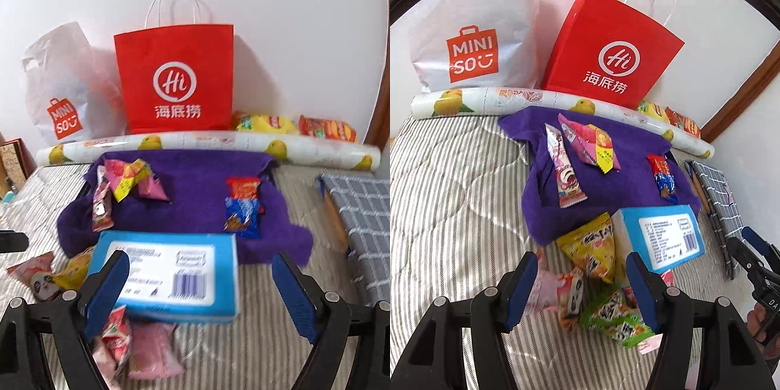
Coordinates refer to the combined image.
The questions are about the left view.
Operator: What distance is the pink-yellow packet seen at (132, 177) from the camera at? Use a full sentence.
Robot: Along the camera's viewing axis, the pink-yellow packet seen at (132, 177) is 0.292 metres out.
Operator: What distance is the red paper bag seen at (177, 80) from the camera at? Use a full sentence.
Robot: Along the camera's viewing axis, the red paper bag seen at (177, 80) is 0.351 metres out.
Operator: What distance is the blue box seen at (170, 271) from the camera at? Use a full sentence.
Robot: Along the camera's viewing axis, the blue box seen at (170, 271) is 0.189 metres out.
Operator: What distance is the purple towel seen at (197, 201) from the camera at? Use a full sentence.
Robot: Along the camera's viewing axis, the purple towel seen at (197, 201) is 0.334 metres out.
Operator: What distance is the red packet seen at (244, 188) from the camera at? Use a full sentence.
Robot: Along the camera's viewing axis, the red packet seen at (244, 188) is 0.322 metres out.
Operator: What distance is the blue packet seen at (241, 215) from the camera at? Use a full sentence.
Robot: Along the camera's viewing axis, the blue packet seen at (241, 215) is 0.284 metres out.
